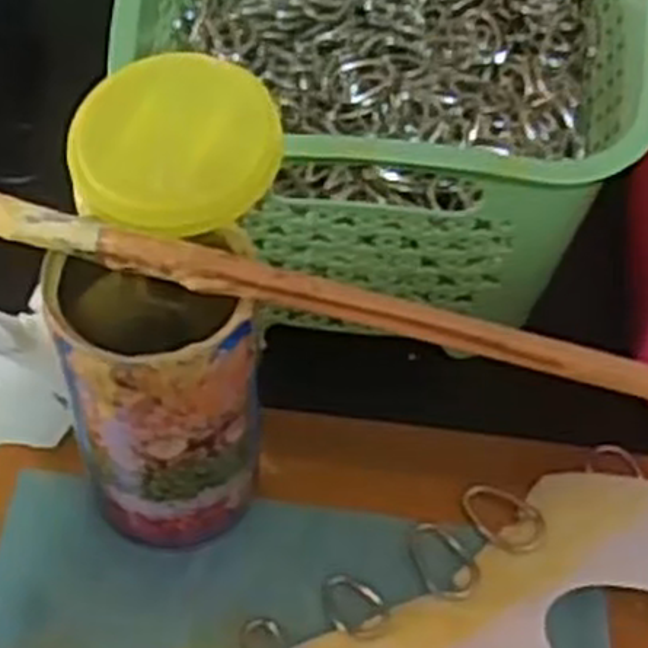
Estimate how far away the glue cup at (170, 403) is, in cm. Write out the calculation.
Endpoints: (113, 271), (113, 528)
Physical size ≈ 8.8 cm
Size in pixels = 528 - 271 = 257 px
Focal length ≈ 1100 px
Depth = focal length × physical size / size in pixels = 1100 × 8.8 / 257 = 37.7 cm
